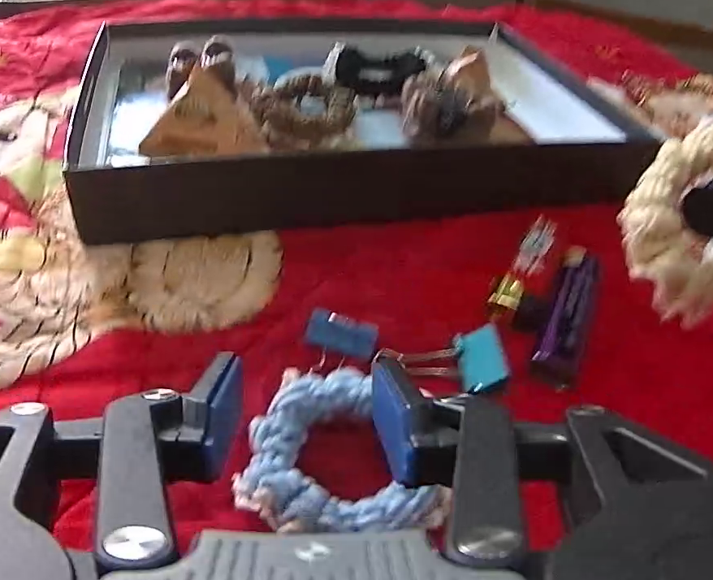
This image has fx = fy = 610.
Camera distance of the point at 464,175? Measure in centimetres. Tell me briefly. Estimated at 28.3 cm.
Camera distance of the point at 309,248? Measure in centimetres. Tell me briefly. Estimated at 26.9 cm.
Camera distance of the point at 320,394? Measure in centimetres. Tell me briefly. Estimated at 18.2 cm.
